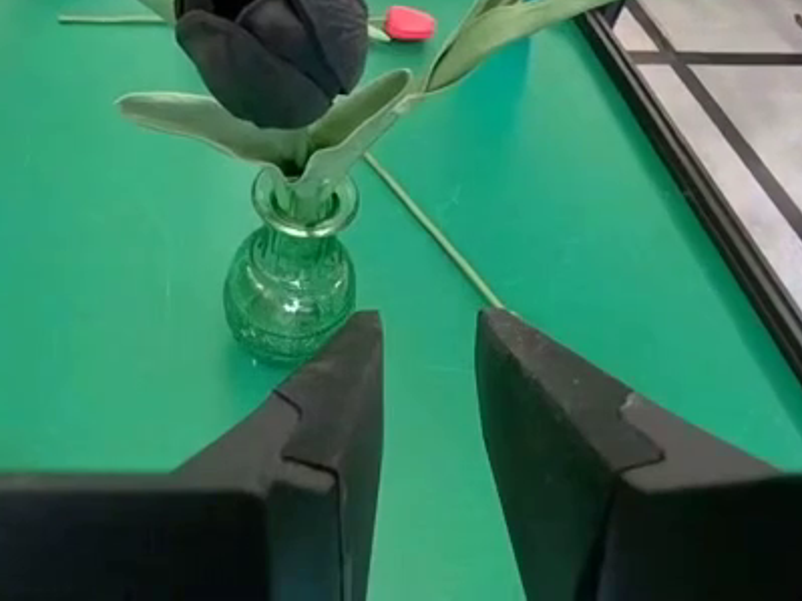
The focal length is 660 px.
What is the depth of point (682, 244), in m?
0.517
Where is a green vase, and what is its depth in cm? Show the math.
Location: (292, 278)
Endpoints: (232, 266), (353, 268)
Apparent size = sqrt((353 - 232)^2 + (268 - 266)^2) = 121 px
Physical size: about 6.6 cm
Distance from the camera = focal length * physical size / apparent size = 660 * 6.6 / 121 = 36.0 cm
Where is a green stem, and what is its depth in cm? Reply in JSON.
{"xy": [382, 171], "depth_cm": 51.0}
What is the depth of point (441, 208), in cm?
49.9
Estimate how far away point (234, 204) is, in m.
0.468
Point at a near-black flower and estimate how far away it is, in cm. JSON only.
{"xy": [310, 39], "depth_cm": 11.3}
